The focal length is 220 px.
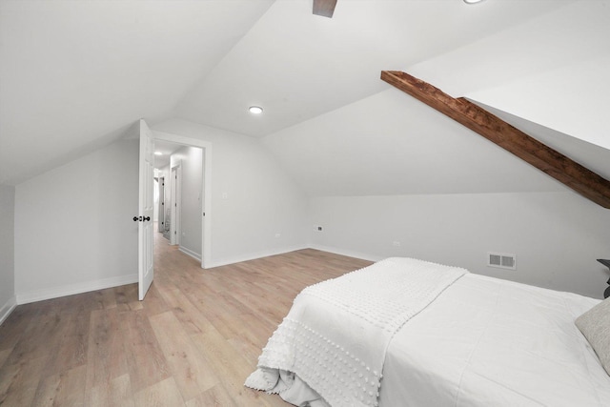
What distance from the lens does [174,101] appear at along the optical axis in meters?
2.46

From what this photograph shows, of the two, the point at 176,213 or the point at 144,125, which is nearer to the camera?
the point at 144,125

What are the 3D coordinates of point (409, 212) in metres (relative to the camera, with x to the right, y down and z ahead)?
(1.80, 0.15, 3.78)

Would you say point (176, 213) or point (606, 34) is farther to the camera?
point (176, 213)

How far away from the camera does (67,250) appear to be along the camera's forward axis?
2557 millimetres

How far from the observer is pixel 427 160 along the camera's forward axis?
2959 millimetres

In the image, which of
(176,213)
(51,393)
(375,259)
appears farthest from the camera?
(176,213)

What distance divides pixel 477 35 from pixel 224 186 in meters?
3.58

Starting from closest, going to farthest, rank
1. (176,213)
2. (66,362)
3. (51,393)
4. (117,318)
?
(51,393) < (66,362) < (117,318) < (176,213)

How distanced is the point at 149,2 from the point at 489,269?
427cm

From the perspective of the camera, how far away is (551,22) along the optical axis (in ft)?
4.67

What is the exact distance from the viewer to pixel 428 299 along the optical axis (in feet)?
4.16

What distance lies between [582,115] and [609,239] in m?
1.77

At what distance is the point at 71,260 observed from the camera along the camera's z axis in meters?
2.58

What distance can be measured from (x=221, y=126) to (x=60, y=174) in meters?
2.03

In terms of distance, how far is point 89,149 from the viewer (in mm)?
2430

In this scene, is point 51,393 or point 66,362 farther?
point 66,362

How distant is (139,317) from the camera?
208 centimetres

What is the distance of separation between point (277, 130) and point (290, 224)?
2101mm

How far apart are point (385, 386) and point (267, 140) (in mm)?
3957

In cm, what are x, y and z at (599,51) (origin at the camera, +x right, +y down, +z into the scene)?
(187, -96, 139)

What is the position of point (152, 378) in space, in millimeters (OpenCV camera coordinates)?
(-971, 1113, 1389)

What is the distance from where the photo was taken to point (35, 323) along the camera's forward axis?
6.46ft
